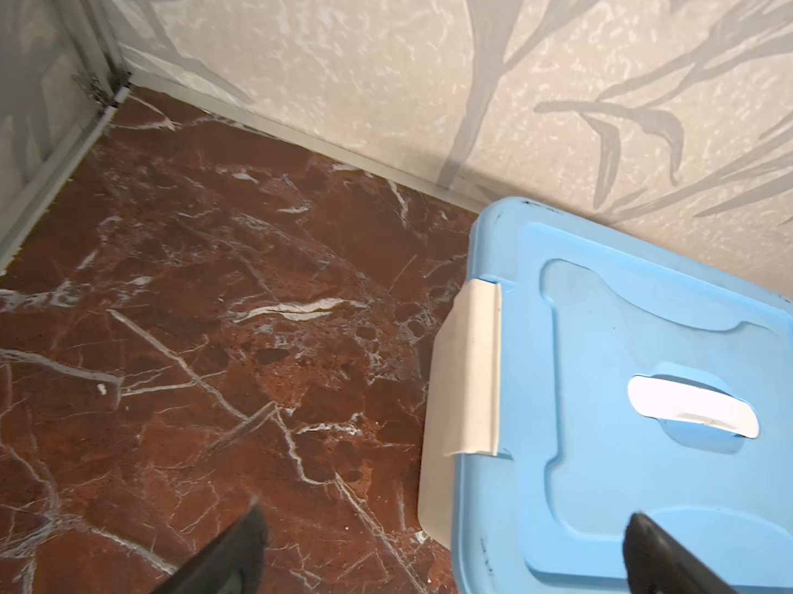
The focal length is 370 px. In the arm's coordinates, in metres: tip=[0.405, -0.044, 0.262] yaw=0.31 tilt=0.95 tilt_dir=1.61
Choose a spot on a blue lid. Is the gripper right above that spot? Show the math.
Blue lid: at (617, 310)
Going straight down, the gripper lands at: (332, 519)
Offset right in the picture ~ 0.159 m
Offset up in the picture ~ 0.121 m
Picture right, in the arm's axes = (cos(yaw), sin(yaw)) = (cos(0.31), sin(0.31)) = (0.952, 0.305)
Picture up, in the arm's axes = (-sin(yaw), cos(yaw)) = (-0.305, 0.952)
Move = offset right * picture right + offset up * picture up = 0.159 * (0.952, 0.305) + 0.121 * (-0.305, 0.952) = (0.114, 0.164) m
New position = tip + move = (0.405, -0.044) + (0.114, 0.164) = (0.519, 0.120) m
Distance to move = sqrt(0.114**2 + 0.164**2) = 0.200 m
Lined up (within 0.02 m)? 0.200 >= 0.02, so no
